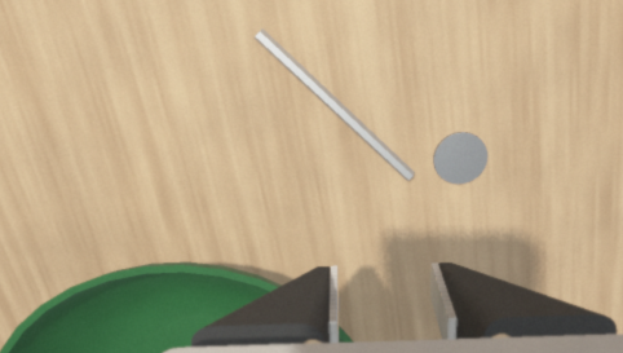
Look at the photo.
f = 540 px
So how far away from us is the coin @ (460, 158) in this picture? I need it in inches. 8.7 inches
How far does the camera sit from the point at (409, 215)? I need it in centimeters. 23.4 centimeters
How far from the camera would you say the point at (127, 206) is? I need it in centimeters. 23.6 centimeters
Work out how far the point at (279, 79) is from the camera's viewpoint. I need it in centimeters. 21.4 centimeters
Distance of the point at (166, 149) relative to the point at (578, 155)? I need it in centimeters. 17.2 centimeters
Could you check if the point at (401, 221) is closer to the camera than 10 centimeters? no
